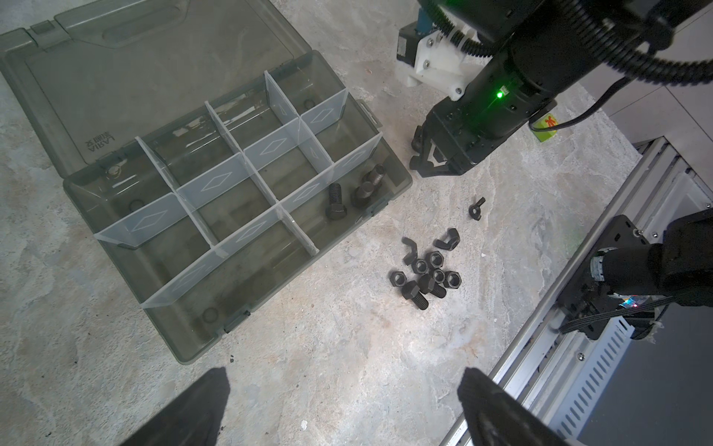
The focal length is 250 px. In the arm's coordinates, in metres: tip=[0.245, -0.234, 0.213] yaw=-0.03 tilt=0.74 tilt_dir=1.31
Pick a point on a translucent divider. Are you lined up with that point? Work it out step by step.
Translucent divider: pixel (139, 226)
Spot straight below the gripper: (310, 326)
Gap right in the picture ≈ -0.171 m
Gap up in the picture ≈ 0.093 m
Picture right, in the arm's axes = (cos(yaw), sin(yaw)) = (cos(-0.03), sin(-0.03)) = (1.000, -0.030)
Picture up, in the arm's axes = (-sin(yaw), cos(yaw)) = (0.030, 1.000)
Move = gap right · picture right + gap up · picture up = -0.171 · (1.000, -0.030) + 0.093 · (0.030, 1.000) = (-0.168, 0.098) m
Goal = tip + move = (0.245, -0.234) + (-0.168, 0.098) = (0.077, -0.136) m
Distance to move = √((-0.168)² + 0.098²) = 0.194 m
Lined up (within 0.02 m)? 0.194 ≥ 0.02, so no
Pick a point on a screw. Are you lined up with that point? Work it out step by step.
Screw: pixel (335, 211)
Spot straight below the gripper: (310, 326)
Gap right in the picture ≈ 0.024 m
Gap up in the picture ≈ 0.125 m
Picture right, in the arm's axes = (cos(yaw), sin(yaw)) = (cos(-0.03), sin(-0.03)) = (1.000, -0.030)
Picture up, in the arm's axes = (-sin(yaw), cos(yaw)) = (0.030, 1.000)
Move = gap right · picture right + gap up · picture up = 0.024 · (1.000, -0.030) + 0.125 · (0.030, 1.000) = (0.028, 0.124) m
Goal = tip + move = (0.245, -0.234) + (0.028, 0.124) = (0.273, -0.110) m
Distance to move = √(0.028² + 0.124²) = 0.127 m
Lined up (within 0.02 m)? 0.127 ≥ 0.02, so no
